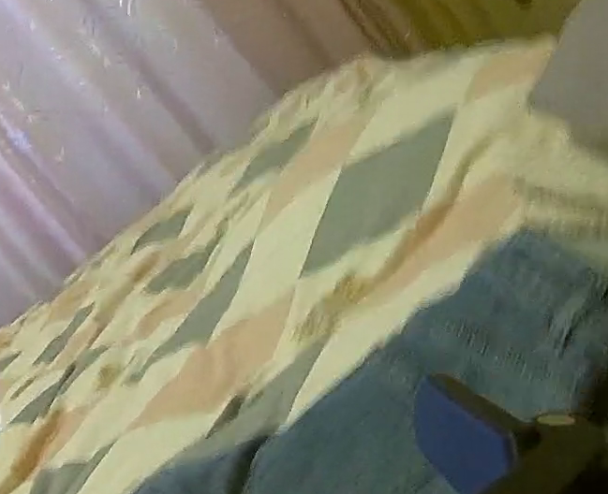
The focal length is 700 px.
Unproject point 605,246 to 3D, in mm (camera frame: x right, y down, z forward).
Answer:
(202, 1, 432)

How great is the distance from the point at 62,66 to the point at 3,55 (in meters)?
0.184

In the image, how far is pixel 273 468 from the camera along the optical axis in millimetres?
412

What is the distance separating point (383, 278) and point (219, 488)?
0.850ft

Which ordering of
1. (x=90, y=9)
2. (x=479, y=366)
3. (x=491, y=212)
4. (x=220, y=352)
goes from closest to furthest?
(x=479, y=366) → (x=491, y=212) → (x=220, y=352) → (x=90, y=9)

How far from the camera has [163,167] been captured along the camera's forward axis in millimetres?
2066

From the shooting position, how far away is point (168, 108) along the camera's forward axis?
6.675ft

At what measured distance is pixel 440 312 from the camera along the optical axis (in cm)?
41.3

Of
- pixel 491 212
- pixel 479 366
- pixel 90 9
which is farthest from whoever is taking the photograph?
pixel 90 9

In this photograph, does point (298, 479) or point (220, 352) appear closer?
point (298, 479)

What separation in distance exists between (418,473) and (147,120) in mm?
1836

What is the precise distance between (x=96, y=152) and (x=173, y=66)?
0.349 meters

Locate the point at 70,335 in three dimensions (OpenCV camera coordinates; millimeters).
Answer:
(-396, 154, 1138)

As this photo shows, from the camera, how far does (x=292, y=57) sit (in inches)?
83.37

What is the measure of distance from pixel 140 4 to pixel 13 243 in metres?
0.825

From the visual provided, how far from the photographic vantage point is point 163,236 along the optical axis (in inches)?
50.84

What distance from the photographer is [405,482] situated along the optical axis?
339mm

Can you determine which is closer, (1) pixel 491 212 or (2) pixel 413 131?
(1) pixel 491 212

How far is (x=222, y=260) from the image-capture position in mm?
880

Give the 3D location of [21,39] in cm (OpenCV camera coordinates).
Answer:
(-82.7, -61.6, 187.0)

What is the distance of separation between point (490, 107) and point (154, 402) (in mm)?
460

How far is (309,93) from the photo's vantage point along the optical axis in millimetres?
1420

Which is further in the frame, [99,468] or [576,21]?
[99,468]
